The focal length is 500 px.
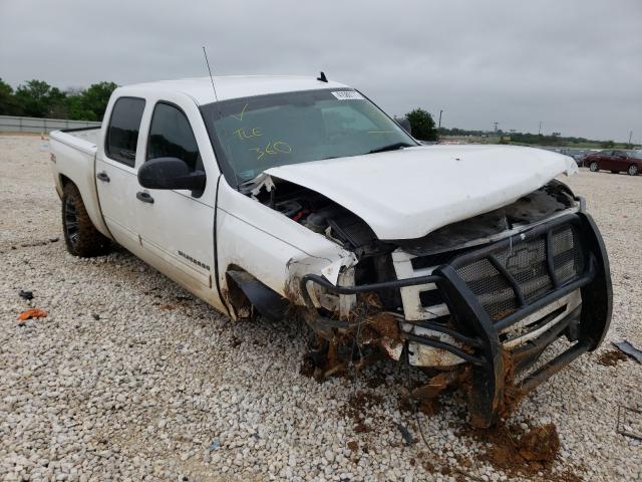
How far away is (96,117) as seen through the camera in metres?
61.2

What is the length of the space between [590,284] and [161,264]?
3089 mm

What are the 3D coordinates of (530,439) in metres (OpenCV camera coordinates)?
(1.13, 1.07, 2.68)

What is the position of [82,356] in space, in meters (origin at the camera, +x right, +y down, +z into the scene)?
(-1.69, 0.82, 3.53)

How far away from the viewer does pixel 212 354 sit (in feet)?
11.8

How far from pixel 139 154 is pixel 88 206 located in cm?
135

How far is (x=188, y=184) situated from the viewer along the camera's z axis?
3264 millimetres

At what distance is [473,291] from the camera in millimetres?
2445

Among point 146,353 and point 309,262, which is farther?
point 146,353

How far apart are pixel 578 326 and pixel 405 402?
1192 mm

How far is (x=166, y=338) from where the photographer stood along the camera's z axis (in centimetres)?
382

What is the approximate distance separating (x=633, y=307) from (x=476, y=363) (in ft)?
10.6

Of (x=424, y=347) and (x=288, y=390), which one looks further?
(x=288, y=390)

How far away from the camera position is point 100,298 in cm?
454

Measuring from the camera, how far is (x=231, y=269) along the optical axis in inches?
122

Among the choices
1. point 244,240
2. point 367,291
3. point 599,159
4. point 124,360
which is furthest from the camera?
point 599,159

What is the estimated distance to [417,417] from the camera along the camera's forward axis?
2.82 meters

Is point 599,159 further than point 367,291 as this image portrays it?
Yes

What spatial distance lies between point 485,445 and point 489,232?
115 centimetres

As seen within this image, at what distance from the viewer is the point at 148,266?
5430 mm

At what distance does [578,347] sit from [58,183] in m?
5.56

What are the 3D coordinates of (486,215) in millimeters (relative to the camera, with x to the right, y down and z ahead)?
(950, -147, 2865)

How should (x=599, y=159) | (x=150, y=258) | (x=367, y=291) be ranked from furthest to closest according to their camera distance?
(x=599, y=159) > (x=150, y=258) > (x=367, y=291)
